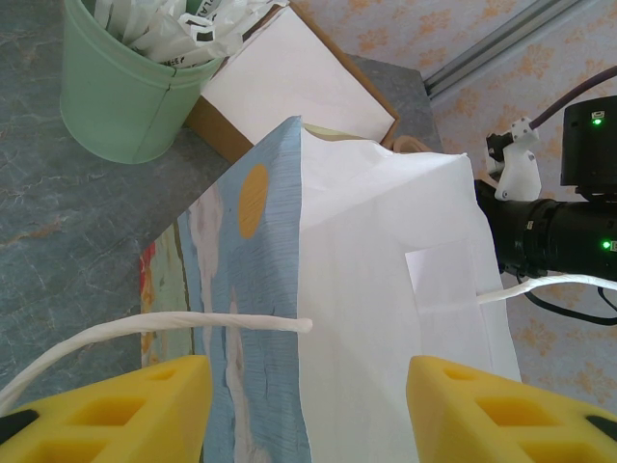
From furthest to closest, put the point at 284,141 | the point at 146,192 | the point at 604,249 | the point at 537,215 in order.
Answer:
1. the point at 146,192
2. the point at 537,215
3. the point at 604,249
4. the point at 284,141

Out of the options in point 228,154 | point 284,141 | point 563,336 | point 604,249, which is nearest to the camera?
point 284,141

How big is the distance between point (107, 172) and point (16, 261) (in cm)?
10.6

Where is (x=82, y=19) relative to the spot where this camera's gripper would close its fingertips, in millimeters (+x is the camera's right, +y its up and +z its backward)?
(-135, 163, -133)

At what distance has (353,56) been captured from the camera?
1.971 ft

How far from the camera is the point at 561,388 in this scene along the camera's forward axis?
597mm

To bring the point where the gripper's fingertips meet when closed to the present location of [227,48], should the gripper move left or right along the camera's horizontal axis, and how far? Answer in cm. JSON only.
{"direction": "left", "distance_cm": 4.5}

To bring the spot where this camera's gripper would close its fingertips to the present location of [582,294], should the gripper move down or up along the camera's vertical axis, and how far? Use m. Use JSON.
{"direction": "down", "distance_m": 0.059}

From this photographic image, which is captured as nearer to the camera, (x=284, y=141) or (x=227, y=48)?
(x=284, y=141)

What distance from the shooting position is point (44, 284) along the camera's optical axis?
12.02 inches

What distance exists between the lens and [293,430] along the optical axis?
0.12 meters

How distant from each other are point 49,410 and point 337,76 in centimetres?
49.2

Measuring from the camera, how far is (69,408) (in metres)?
0.07

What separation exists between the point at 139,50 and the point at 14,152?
17.0cm

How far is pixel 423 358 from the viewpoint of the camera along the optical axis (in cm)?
8.7

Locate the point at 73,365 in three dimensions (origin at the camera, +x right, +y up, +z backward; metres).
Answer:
(-0.185, -0.107, -0.303)

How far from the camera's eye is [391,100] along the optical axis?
2.049 feet

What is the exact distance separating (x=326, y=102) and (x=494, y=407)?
439mm

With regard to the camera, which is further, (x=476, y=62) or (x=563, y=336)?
(x=476, y=62)

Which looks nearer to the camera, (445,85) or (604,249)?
(604,249)

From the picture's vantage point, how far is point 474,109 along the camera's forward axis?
68.4 centimetres

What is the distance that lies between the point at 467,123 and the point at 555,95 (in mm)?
149

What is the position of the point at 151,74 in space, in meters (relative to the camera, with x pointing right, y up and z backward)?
(-0.099, 0.103, -0.245)

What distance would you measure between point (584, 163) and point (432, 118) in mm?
448

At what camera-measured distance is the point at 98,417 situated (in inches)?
2.81

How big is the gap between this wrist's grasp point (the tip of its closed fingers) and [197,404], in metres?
0.03

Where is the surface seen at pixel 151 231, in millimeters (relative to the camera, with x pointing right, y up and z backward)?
(-146, 1, -362)
